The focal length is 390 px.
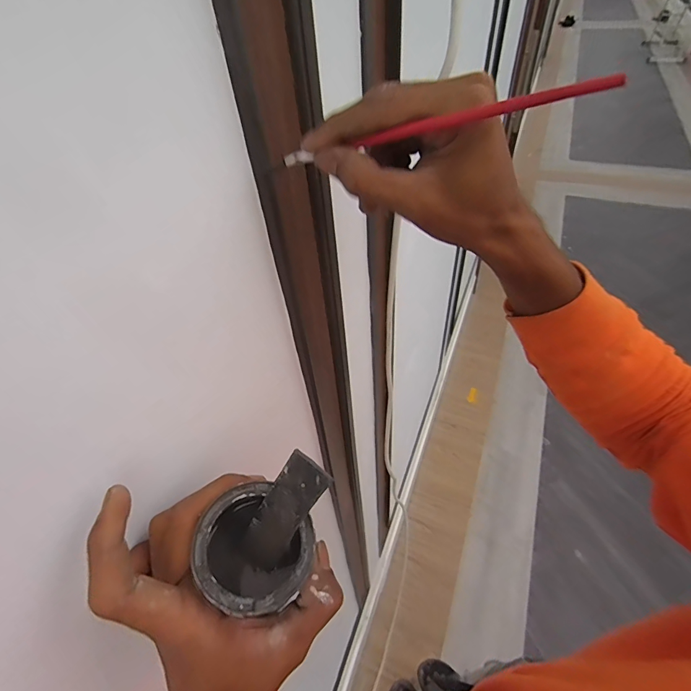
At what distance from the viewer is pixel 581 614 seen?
1846 millimetres

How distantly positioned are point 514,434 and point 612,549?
719 mm

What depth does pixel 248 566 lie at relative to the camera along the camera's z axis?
0.239 metres

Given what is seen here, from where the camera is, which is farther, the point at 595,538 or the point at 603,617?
the point at 595,538

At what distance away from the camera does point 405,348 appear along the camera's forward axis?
1.906 metres

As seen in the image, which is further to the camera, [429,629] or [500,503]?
[500,503]

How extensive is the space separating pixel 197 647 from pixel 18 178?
0.484 metres

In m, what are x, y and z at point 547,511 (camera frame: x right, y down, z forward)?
(1.118, 0.919, 2.183)

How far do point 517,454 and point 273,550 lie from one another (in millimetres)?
2402

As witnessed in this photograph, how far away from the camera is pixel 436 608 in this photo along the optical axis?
1.906 m

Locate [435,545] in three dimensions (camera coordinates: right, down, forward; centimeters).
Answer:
(47.8, 106.0, 209.0)

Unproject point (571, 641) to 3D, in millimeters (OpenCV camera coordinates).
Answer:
(1034, 1354, 1802)

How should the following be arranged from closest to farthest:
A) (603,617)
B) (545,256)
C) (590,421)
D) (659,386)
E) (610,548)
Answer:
(545,256) → (659,386) → (590,421) → (603,617) → (610,548)

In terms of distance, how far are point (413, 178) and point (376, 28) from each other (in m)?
0.317

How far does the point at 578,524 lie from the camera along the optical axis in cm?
215.9

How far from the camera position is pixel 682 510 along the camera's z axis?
29.0 cm

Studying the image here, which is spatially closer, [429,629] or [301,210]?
[301,210]

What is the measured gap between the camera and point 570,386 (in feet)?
1.090

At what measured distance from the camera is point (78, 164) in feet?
1.447

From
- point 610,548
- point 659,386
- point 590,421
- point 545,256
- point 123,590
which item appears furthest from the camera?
point 610,548

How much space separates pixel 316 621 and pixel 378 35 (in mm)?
534

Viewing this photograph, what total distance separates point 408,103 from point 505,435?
248.1 cm

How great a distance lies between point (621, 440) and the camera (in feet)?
1.157
